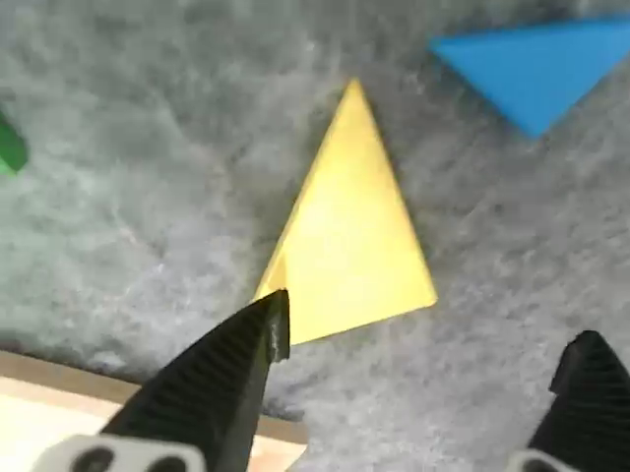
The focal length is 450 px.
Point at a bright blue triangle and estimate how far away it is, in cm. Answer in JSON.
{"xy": [532, 69], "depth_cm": 9.7}
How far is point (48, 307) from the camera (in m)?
0.14
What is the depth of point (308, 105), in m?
0.11
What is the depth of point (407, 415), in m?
0.19
